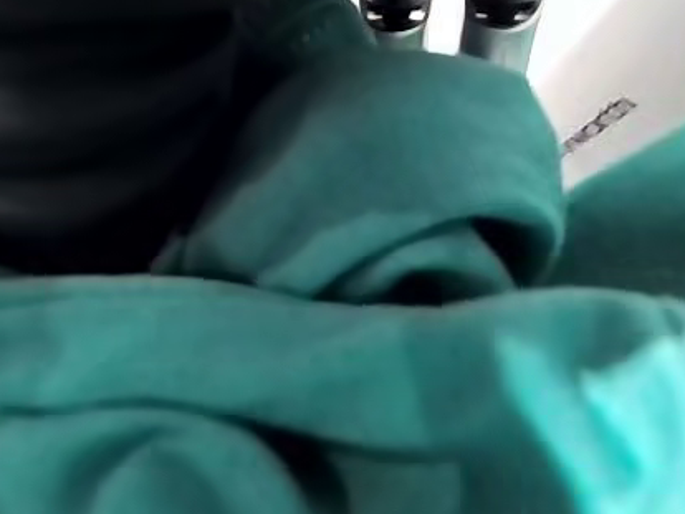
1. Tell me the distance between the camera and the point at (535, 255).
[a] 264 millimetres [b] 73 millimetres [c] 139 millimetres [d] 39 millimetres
b
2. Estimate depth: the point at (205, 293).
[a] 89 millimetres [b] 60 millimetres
b
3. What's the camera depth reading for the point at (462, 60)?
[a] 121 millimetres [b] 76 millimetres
b
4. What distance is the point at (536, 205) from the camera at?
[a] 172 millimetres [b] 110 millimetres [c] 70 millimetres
c
